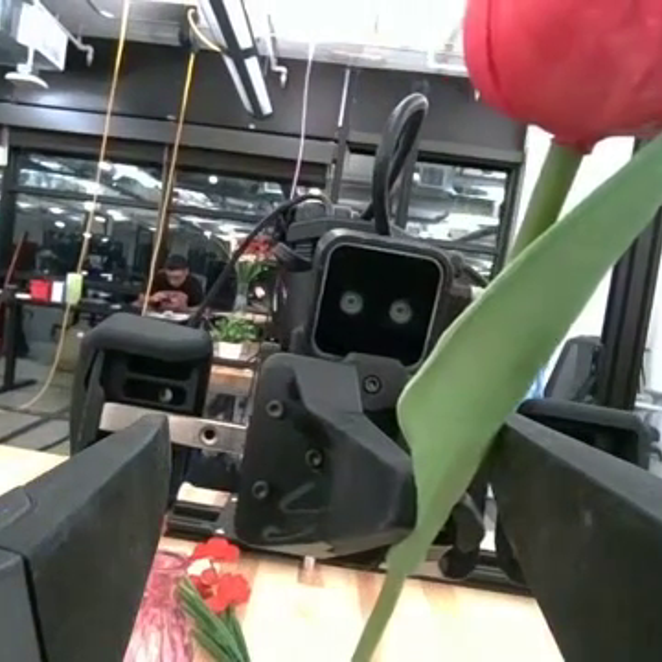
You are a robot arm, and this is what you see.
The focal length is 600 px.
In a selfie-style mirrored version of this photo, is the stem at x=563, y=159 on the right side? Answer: No
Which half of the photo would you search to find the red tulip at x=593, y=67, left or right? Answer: Right
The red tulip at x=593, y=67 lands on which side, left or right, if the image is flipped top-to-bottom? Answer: Right
